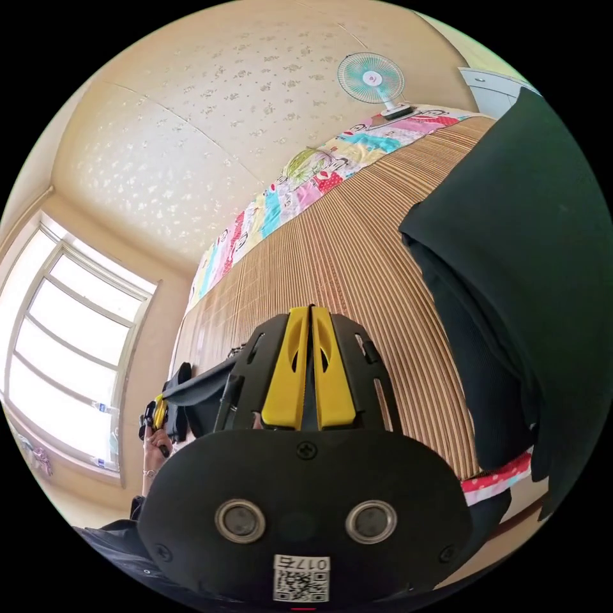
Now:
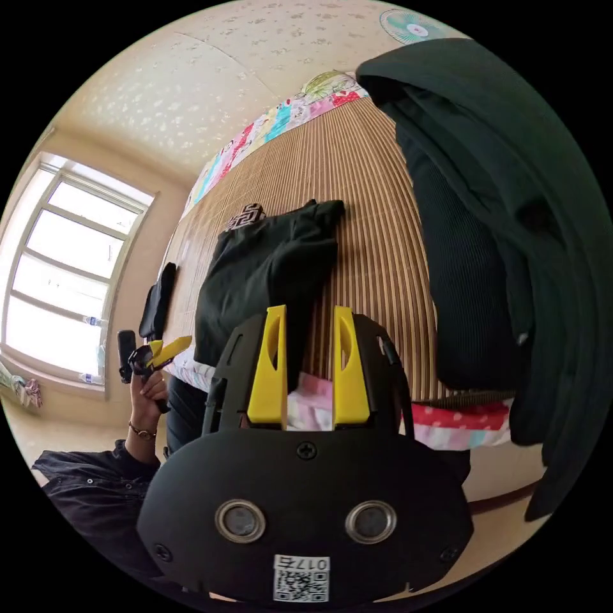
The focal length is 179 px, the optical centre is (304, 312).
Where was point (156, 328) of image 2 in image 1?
[178, 430]
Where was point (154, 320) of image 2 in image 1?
[176, 421]
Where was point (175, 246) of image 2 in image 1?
[186, 341]
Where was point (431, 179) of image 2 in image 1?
[455, 300]
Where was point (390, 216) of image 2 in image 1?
[418, 331]
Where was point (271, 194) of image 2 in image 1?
[286, 302]
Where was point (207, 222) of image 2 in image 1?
[220, 323]
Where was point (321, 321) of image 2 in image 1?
hidden
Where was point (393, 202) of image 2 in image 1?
[416, 315]
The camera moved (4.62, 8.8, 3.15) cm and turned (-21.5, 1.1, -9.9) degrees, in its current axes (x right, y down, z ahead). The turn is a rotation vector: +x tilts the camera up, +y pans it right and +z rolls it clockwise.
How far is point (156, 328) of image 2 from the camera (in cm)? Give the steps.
In image 1: (178, 430)
Lens distortion: too large to triangulate
Estimated depth ≈ 57.0 cm
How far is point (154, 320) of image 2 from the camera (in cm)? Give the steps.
In image 1: (176, 421)
Lens distortion: too large to triangulate
Estimated depth ≈ 56.7 cm
